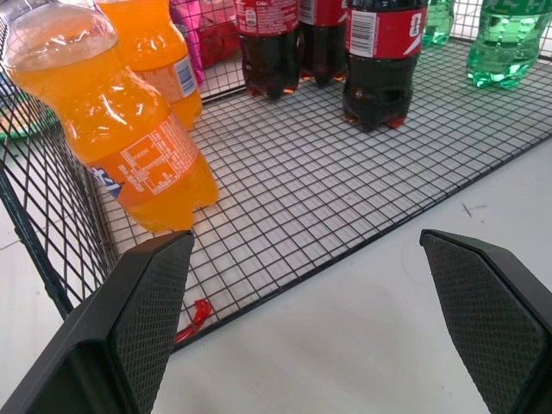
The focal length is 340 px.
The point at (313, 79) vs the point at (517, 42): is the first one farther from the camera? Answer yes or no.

Yes.

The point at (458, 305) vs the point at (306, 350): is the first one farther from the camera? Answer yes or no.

No.

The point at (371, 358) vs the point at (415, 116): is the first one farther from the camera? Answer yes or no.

No.

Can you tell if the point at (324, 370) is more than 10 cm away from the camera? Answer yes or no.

Yes.

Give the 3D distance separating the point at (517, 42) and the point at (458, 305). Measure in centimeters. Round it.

34 cm.

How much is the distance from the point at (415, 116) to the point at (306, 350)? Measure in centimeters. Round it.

25 cm.

